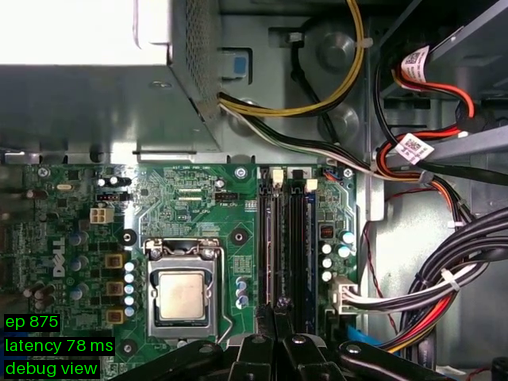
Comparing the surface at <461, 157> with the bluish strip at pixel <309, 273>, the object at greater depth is the bluish strip at pixel <309, 273>.
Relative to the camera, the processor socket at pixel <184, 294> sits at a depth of 207 mm.
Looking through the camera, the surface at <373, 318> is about 223 mm away.
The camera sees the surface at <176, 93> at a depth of 93 mm.
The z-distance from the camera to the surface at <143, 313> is 211 mm.
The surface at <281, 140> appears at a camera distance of 210 mm.
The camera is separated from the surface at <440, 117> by 222 mm.
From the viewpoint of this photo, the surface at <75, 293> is 202 mm away.
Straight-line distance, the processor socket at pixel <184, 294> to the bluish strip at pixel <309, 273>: 83 mm.
